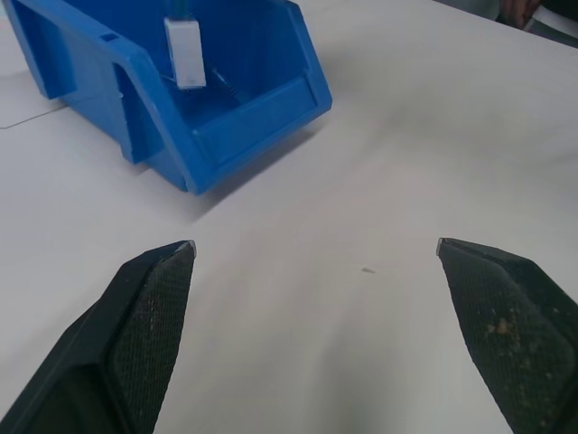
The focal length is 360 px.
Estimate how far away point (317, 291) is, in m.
0.181
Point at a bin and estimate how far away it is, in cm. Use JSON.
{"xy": [243, 108], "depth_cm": 20.2}
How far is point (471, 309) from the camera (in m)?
0.085
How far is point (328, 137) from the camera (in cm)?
27.5
